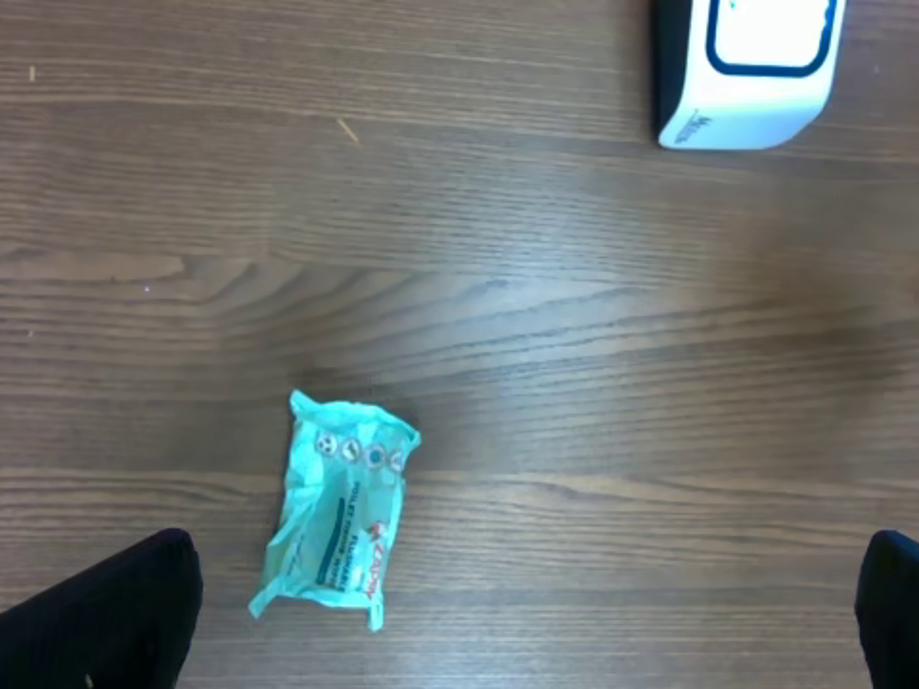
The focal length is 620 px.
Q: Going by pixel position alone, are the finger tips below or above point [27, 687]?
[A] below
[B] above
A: [B] above
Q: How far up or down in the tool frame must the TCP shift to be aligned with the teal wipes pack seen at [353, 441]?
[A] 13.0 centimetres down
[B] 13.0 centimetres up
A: [A] 13.0 centimetres down
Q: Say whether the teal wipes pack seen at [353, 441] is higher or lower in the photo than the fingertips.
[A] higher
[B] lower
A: [A] higher
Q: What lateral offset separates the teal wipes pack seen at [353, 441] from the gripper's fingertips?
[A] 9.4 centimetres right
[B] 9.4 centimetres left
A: [B] 9.4 centimetres left
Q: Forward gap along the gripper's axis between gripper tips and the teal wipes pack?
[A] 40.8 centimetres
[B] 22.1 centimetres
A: [B] 22.1 centimetres
